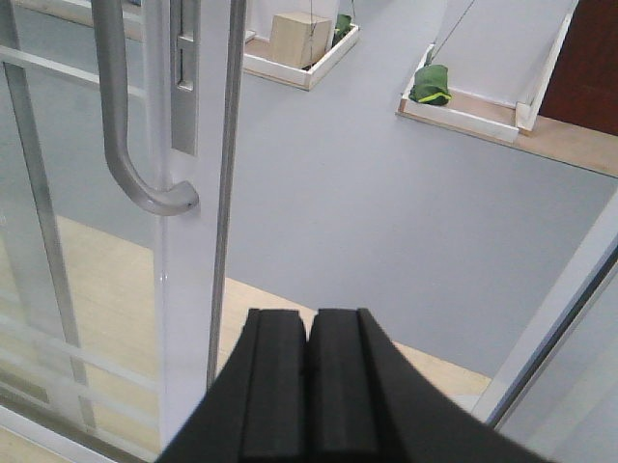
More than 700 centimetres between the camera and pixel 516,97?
no
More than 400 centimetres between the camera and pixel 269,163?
no
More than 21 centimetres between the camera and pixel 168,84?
yes
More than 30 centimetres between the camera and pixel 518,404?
yes
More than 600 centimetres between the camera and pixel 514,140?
no
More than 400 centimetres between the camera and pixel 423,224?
no
